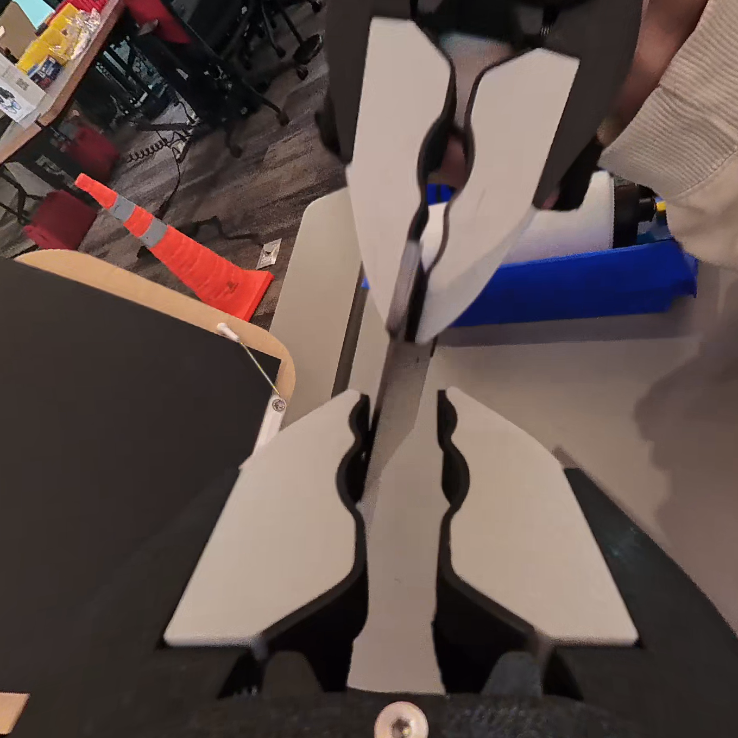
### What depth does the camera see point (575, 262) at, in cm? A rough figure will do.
The estimated depth of point (575, 262) from the camera is 35 centimetres.

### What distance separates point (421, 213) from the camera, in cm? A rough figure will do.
Point (421, 213) appears at a camera distance of 15 centimetres.

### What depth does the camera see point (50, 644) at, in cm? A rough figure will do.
Point (50, 644) appears at a camera distance of 29 centimetres.

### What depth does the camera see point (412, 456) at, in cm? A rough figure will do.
Relative to the camera, point (412, 456) sits at a depth of 46 centimetres.

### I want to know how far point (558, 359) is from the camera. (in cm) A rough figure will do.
Point (558, 359) is at a depth of 42 centimetres.

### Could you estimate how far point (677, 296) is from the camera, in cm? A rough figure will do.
Looking through the camera, point (677, 296) is about 35 centimetres away.

